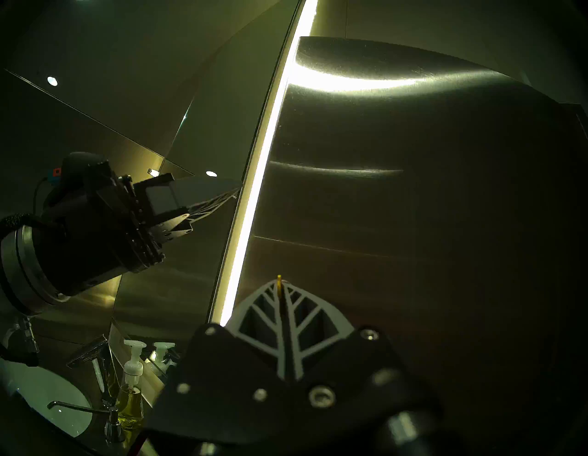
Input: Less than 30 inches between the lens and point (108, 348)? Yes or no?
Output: yes
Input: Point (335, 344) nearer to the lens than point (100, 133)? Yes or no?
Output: yes
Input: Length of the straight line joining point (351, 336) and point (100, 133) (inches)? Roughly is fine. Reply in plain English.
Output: Straight-line distance, point (351, 336) to point (100, 133): 48 inches.
